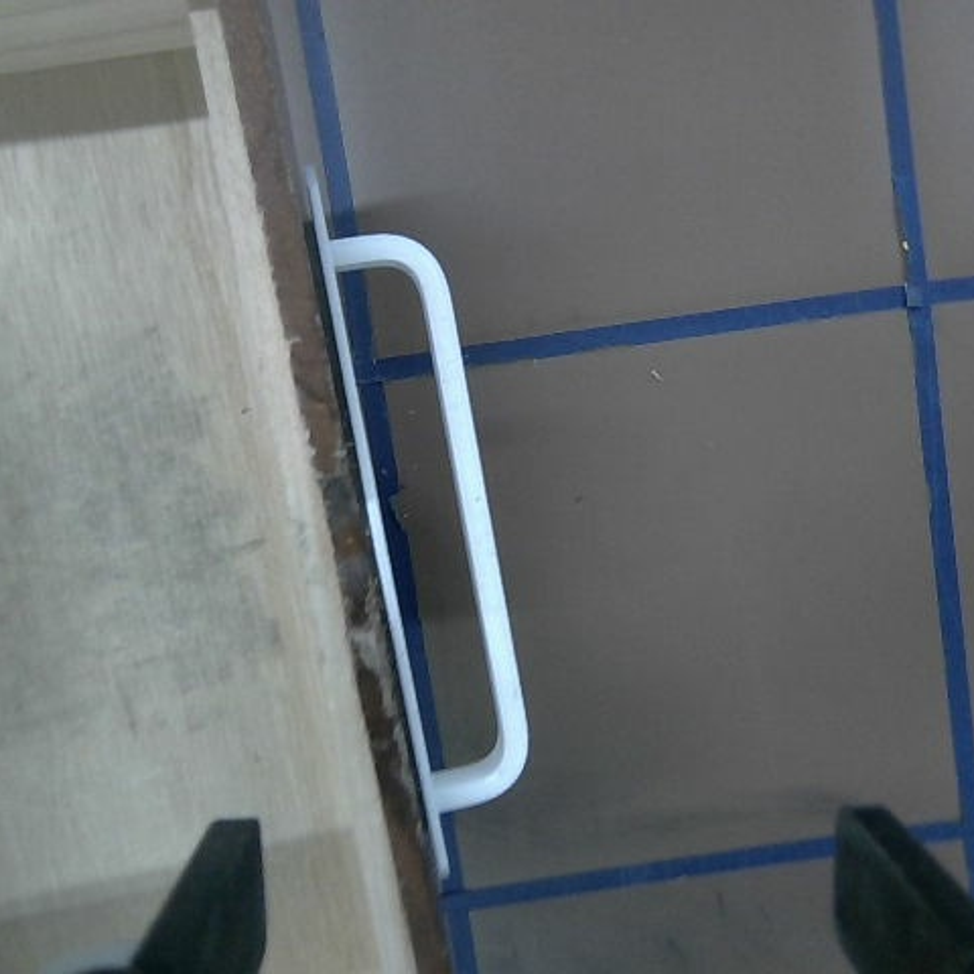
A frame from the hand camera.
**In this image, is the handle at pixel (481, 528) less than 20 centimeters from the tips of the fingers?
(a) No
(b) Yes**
b

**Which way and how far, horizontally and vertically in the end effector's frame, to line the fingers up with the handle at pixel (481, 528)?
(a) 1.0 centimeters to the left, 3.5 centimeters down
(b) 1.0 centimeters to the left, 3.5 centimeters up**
b

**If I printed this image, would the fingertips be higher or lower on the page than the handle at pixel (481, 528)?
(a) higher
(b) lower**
b

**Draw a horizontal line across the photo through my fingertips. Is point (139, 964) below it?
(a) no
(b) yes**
b

